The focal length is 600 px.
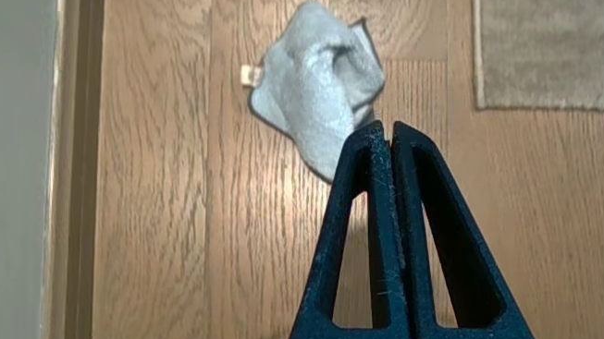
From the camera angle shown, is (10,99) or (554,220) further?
(554,220)

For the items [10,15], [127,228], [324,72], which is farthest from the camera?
[127,228]

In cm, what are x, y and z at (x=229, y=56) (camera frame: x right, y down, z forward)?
(-7.6, -12.0, 65.3)

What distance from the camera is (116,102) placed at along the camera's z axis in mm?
654

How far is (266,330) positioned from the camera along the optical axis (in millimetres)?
629

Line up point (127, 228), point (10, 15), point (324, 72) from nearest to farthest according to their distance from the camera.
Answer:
1. point (10, 15)
2. point (324, 72)
3. point (127, 228)

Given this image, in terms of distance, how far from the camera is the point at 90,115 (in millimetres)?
630

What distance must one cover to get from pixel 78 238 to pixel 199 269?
0.402 feet

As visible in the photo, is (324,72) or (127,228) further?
(127,228)

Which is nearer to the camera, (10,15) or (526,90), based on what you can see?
(10,15)

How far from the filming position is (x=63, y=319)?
1.899ft

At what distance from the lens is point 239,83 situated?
0.650m

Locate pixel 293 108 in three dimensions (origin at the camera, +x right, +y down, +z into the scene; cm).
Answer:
(-0.7, -5.9, 59.8)

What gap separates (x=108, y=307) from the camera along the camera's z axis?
638mm

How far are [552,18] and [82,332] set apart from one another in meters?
0.584

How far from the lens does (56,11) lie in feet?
1.911

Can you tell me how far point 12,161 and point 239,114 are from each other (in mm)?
225

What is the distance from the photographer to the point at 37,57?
1.793ft

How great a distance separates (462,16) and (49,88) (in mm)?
420

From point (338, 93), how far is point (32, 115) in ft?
0.894

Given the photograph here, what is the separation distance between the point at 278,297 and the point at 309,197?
0.110 m

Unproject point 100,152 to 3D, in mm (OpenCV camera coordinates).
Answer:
(-211, -17, 650)

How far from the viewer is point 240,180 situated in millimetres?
642
